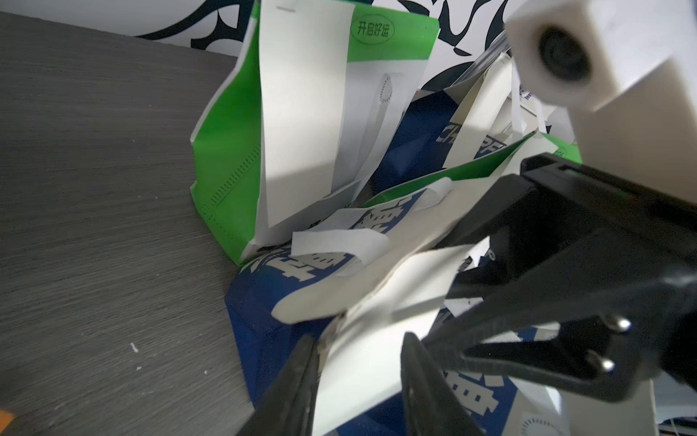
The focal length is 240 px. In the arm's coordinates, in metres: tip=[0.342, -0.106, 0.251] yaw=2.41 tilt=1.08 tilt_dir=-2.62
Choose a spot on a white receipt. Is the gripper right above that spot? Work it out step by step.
White receipt: pixel (407, 283)
Where the gripper would land: (250, 355)
Gap right in the picture ≈ 0.028 m
Gap up in the picture ≈ 0.026 m
Picture right, in the arm's axes = (cos(yaw), sin(yaw)) = (cos(2.41), sin(2.41)) = (-0.744, 0.668)
Picture up, in the arm's axes = (-sin(yaw), cos(yaw)) = (-0.668, -0.744)
Move = gap right * picture right + gap up * picture up = 0.028 * (-0.744, 0.668) + 0.026 * (-0.668, -0.744) = (-0.038, -0.001) m
New position = tip + move = (0.342, -0.106) + (-0.038, -0.001) = (0.304, -0.107) m
Length of the move = sqrt((-0.038)^2 + (-0.001)^2) = 0.038 m
Lined up (within 0.02 m)? 0.038 >= 0.02, so no
